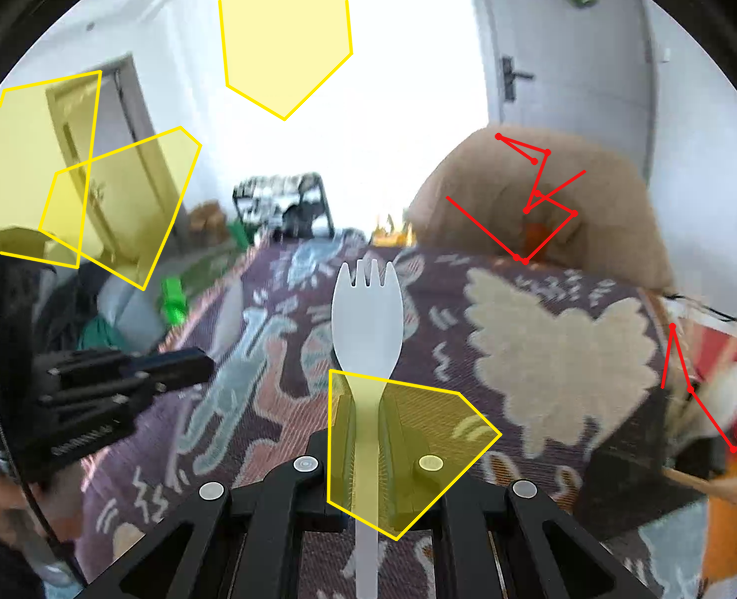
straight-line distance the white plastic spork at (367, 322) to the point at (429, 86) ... 61.8 inches
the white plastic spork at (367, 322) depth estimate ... 5.1 inches
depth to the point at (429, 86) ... 48.5 inches
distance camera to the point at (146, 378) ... 5.0 inches
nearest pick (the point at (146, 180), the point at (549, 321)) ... the point at (549, 321)
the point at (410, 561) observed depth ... 6.3 inches
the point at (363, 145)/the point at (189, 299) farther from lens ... the point at (189, 299)
